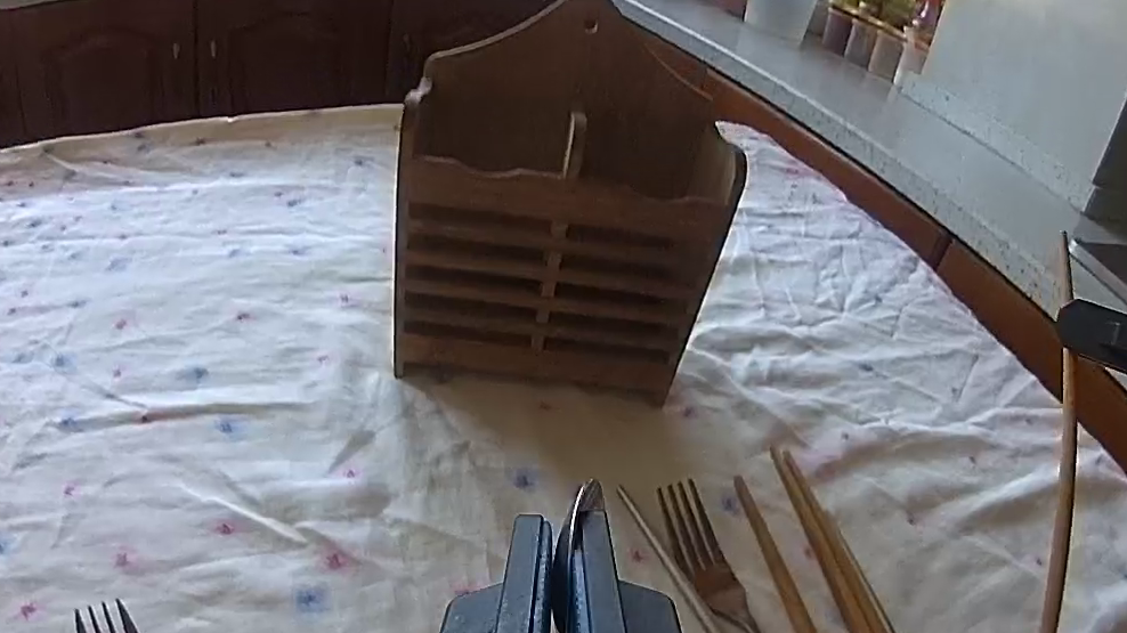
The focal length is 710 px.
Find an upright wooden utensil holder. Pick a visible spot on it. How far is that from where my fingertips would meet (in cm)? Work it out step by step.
Where the fingertips would meet: pixel (549, 537), depth ≈ 13.1 cm
Upright wooden utensil holder: pixel (560, 243), depth ≈ 30.3 cm
Forward = object depth - fingertip depth = 30.3 - 13.1 = 17.2 cm
Right of the fingertips ≈ 0.5 cm
Down from the fingertips ≈ -8.3 cm
Total distance = sqrt(forward^2 + right^2 + down^2) = sqrt(17.2^2 + 0.5^2 + (-8.3)^2) = 19.1 cm
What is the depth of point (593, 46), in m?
0.310
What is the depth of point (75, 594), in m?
0.212
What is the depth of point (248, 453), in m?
0.287
